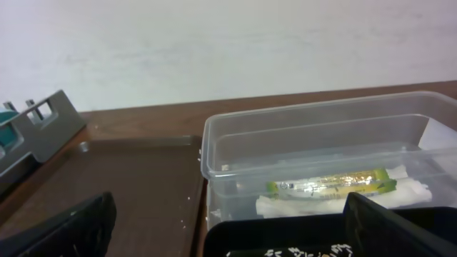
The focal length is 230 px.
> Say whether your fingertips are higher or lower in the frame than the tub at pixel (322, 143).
lower
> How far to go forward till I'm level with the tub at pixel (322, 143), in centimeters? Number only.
24.8
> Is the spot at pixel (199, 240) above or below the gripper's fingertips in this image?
below
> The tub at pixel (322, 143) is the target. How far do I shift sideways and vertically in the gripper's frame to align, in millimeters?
right by 148 and down by 101
